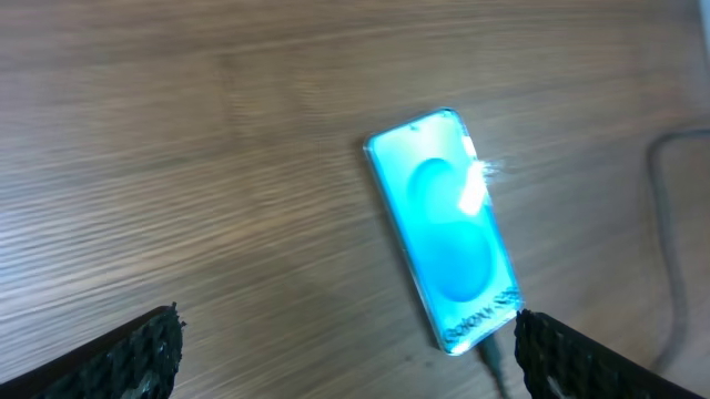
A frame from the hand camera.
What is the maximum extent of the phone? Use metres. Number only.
0.145
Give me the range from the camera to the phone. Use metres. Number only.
0.222
